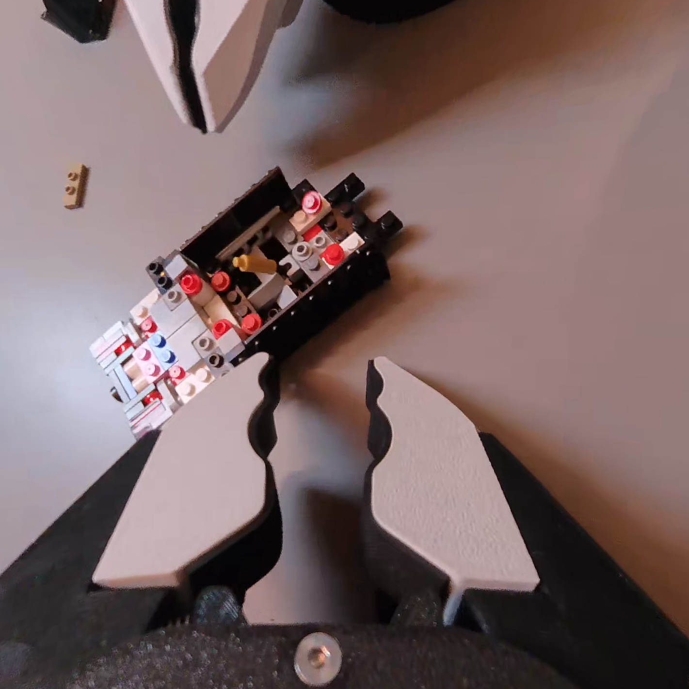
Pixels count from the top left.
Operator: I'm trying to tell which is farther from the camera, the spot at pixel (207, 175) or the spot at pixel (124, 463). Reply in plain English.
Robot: Measured from the camera, the farther of the spot at pixel (207, 175) and the spot at pixel (124, 463) is the spot at pixel (207, 175).
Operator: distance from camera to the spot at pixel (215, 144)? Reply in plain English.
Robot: The camera is separated from the spot at pixel (215, 144) by 7.8 in.
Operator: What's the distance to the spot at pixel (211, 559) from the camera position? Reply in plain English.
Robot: The spot at pixel (211, 559) lies at roughly 2.3 in from the camera.
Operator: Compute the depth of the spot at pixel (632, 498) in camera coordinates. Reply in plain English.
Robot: Along the camera's viewing axis, the spot at pixel (632, 498) is 4.7 in out.
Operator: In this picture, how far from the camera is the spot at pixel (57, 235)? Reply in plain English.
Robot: Relative to the camera, the spot at pixel (57, 235) sits at a depth of 8.0 in.
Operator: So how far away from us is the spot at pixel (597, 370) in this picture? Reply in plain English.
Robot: In camera coordinates, the spot at pixel (597, 370) has a depth of 5.3 in.
